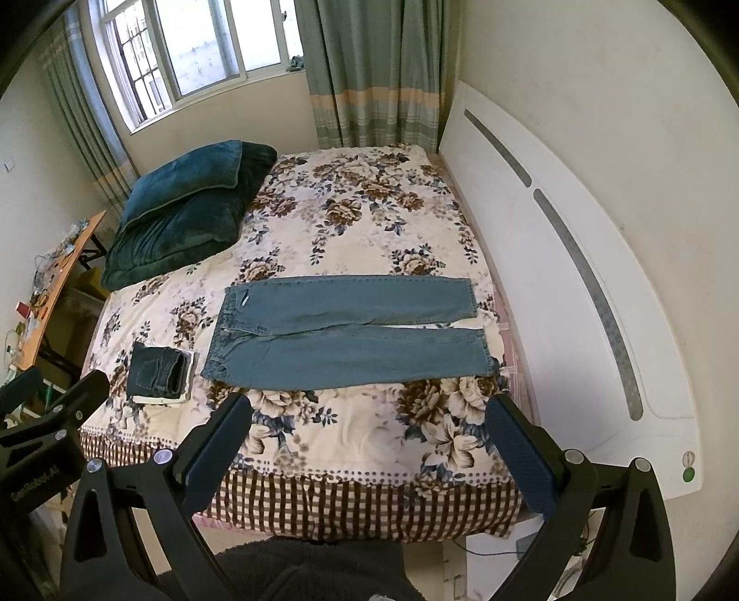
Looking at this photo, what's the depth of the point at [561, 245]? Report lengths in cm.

approx. 59.8 cm

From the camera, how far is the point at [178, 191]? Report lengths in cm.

approx. 94.5 cm

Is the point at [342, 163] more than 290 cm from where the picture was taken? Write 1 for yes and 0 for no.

0

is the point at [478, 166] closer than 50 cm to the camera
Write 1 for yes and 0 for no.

0

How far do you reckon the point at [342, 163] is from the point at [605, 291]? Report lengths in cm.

approx. 124.0 cm

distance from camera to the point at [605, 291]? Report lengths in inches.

approx. 18.0 in

